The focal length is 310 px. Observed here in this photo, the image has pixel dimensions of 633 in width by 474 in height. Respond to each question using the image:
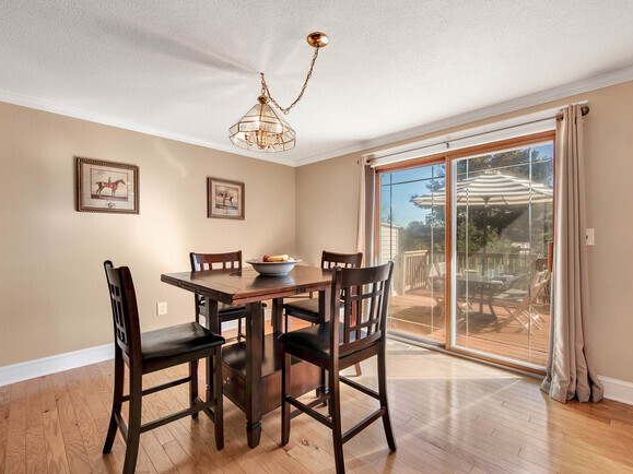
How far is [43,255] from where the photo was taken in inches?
108

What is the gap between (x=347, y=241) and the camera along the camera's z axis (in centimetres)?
401

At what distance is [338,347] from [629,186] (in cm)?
238

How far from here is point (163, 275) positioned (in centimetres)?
196

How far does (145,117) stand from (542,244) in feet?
12.7

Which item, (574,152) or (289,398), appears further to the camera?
(574,152)

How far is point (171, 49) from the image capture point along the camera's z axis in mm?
1987

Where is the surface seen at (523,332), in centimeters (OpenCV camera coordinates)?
(187, 87, 276)

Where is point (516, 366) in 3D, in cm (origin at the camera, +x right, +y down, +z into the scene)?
(178, 116, 271)

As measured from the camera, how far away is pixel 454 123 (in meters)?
3.01

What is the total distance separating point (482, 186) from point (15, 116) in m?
4.15

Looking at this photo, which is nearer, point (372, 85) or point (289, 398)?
point (289, 398)

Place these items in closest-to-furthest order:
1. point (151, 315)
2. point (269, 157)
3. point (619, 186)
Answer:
point (619, 186) → point (151, 315) → point (269, 157)

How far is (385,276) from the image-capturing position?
5.35 ft

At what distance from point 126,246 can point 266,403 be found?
228 cm

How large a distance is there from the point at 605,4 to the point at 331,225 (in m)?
3.13

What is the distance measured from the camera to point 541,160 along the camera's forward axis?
2.62 metres

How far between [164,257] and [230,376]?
6.52ft

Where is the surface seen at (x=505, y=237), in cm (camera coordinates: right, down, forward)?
(175, 1, 282)

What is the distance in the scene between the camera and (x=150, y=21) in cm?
173

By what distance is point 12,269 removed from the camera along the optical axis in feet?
8.53

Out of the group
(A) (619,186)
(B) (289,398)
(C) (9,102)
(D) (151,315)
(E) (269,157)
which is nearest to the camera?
(B) (289,398)

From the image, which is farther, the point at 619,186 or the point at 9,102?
the point at 9,102
